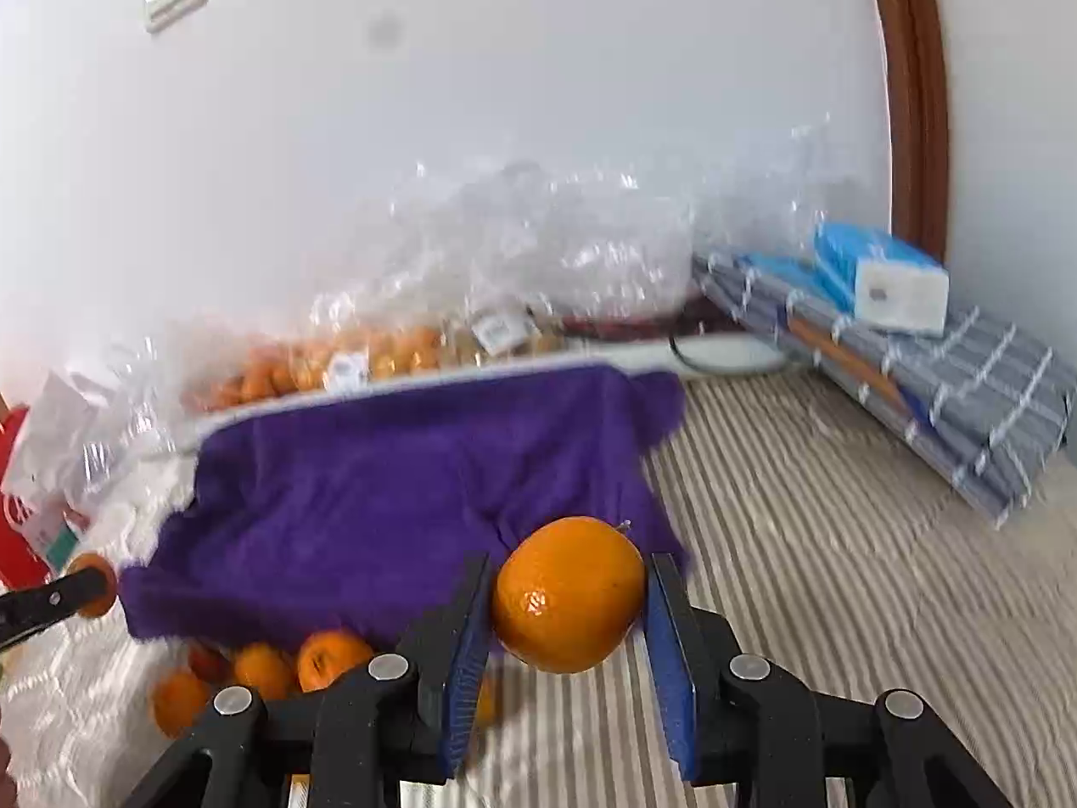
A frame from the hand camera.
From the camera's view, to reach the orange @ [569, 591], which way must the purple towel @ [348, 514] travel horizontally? right
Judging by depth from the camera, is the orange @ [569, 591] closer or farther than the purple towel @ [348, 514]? closer
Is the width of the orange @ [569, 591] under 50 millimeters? yes
